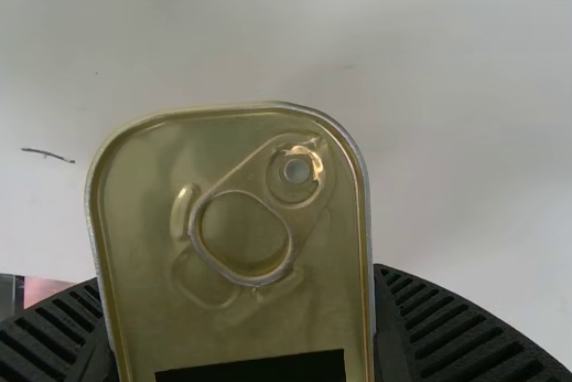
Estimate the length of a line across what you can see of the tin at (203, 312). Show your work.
Actual size ≈ 5.3 cm
Edge pixels: (106, 317), (372, 304)
Size in the image = √((372 − 106)² + (317 − 304)²) = 266 px
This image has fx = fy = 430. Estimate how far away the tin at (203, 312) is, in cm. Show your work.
Depth = focal length × actual size ÷ size in the image = 430 × 5.3 ÷ 266 = 8.6 cm
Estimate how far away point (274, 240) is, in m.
0.09
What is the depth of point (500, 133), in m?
0.19
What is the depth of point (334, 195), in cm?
8.6
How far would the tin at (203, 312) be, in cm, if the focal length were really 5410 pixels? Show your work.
Depth = focal length × actual size ÷ size in the image = 5410 × 5.3 ÷ 266 = 107.8 cm
